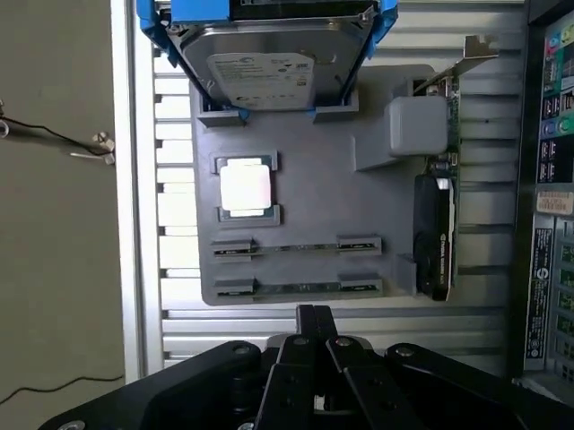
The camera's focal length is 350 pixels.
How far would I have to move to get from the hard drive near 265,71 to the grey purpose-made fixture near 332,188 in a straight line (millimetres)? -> 132 millimeters
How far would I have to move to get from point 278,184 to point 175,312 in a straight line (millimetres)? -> 156 millimeters
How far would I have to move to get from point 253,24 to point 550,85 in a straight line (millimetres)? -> 265 millimeters
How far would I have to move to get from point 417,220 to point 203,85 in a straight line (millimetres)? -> 192 millimeters
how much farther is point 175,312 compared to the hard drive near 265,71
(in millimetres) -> 122 millimeters
